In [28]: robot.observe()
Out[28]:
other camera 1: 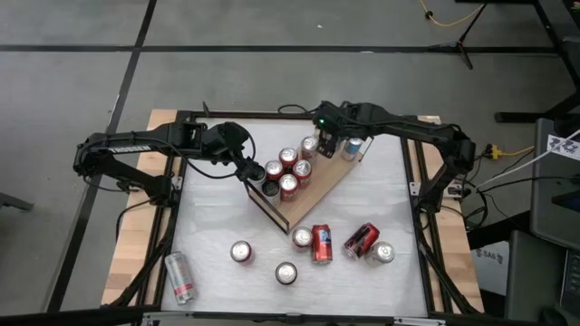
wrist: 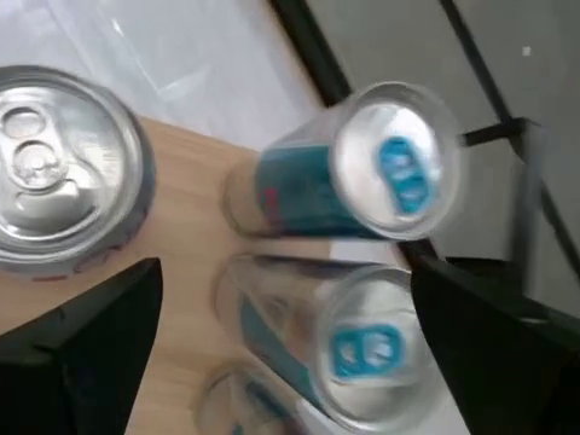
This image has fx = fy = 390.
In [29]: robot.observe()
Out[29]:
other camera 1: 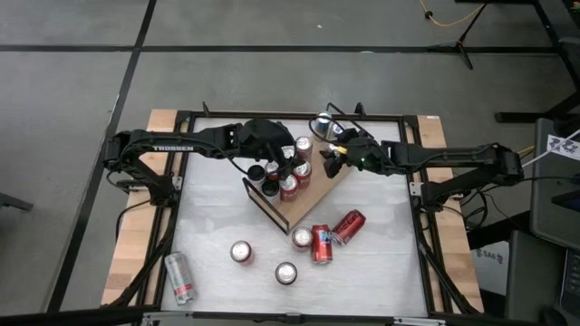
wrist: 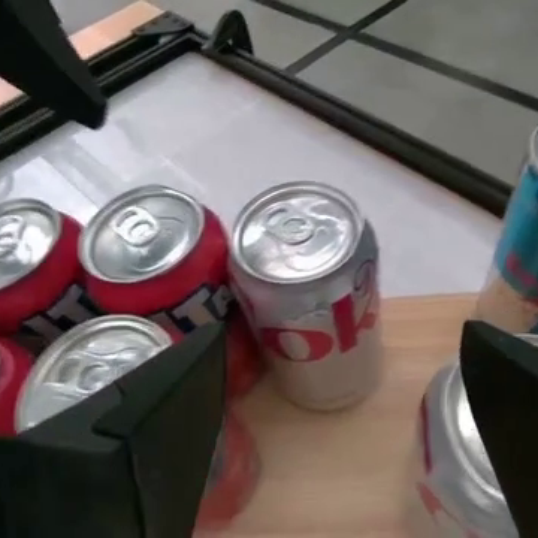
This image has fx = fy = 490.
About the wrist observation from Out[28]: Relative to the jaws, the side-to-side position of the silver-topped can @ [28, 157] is 71 mm left.
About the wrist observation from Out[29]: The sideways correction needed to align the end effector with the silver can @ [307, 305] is 8 mm left.
